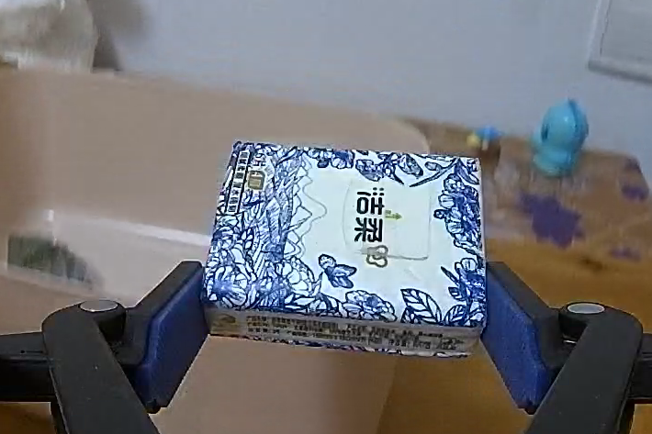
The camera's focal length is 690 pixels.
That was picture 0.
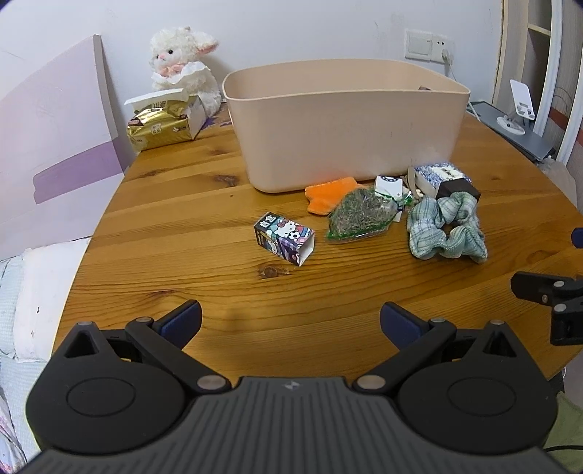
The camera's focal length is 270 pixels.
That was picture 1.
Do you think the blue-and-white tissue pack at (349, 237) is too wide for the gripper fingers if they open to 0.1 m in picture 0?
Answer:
No
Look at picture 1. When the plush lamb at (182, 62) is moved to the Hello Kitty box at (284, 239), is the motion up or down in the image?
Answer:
down
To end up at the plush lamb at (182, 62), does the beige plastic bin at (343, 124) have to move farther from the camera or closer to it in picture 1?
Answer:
farther
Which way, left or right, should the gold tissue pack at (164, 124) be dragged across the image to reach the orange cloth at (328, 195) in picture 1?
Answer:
right
